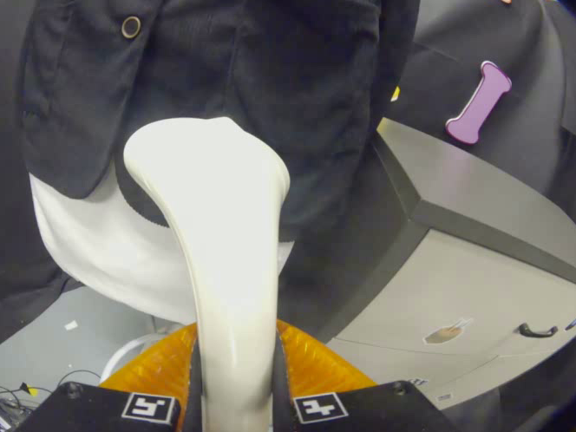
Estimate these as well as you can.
From where this photo was taken, how far away is the garment steamer at (x=217, y=260)?
a. 3 inches
b. 5 inches
-> b
I'd like the distance from the camera to the spot at (x=212, y=265).
a. 5 inches
b. 10 inches
c. 7 inches
-> a
Please report the distance between the lens and the spot at (x=284, y=375).
a. 3 inches
b. 21 inches
c. 6 inches
d. 12 inches
-> a
Find how much deeper the spot at (x=3, y=186) is than the spot at (x=221, y=272) in this image.
a. 17 inches
b. 9 inches
c. 5 inches
d. 3 inches
-> a
Along the optical axis, what's the offset from the spot at (x=207, y=277) to the spot at (x=464, y=142)?
a. 43 inches
b. 82 inches
c. 23 inches
-> c
Is the gap between the camera and the spot at (x=165, y=363) smaller than 6.2 inches?
a. Yes
b. No
-> a
What is the true 3D distance from the spot at (x=284, y=375) to the spot at (x=165, y=363)?
a. 1 inch
b. 2 inches
-> b
